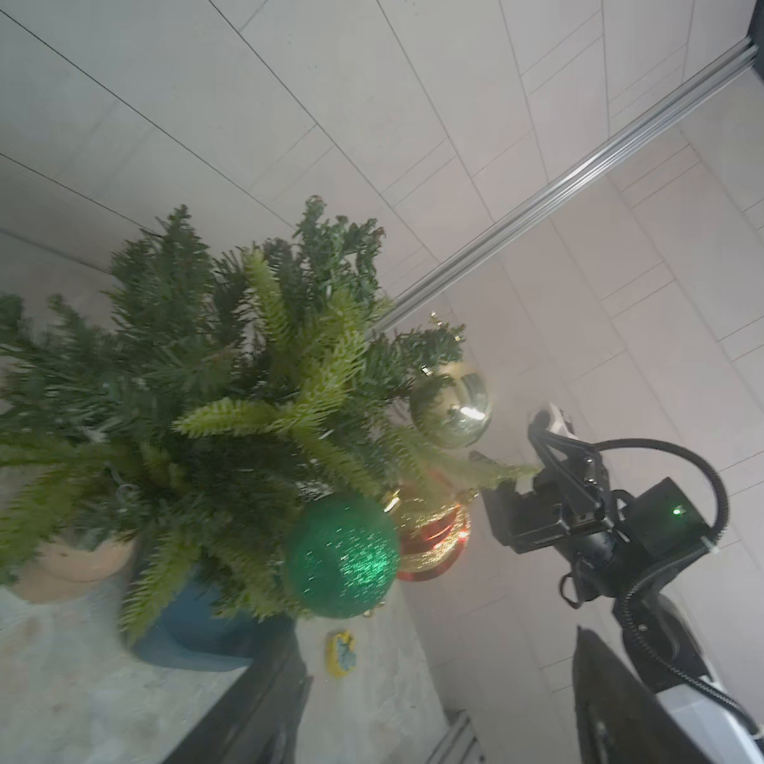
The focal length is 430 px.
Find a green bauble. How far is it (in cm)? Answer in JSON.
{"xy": [340, 568], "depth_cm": 18.3}
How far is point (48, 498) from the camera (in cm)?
23.9
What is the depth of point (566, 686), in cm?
71.4
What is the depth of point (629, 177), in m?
0.775
